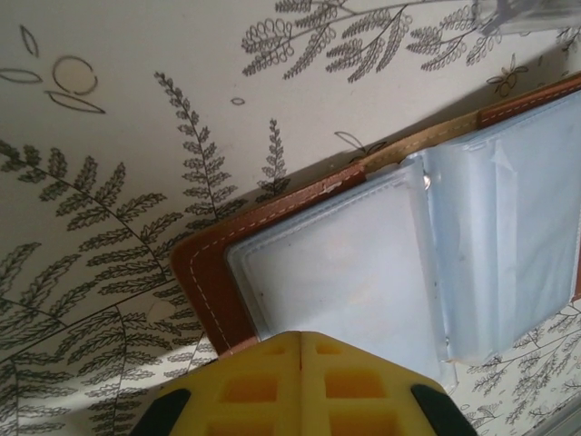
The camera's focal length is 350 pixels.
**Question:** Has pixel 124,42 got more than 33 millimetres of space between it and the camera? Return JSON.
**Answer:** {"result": true}

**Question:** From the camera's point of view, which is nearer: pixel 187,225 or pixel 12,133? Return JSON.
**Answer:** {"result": "pixel 12,133"}

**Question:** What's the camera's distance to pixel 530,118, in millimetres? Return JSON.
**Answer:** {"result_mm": 108}

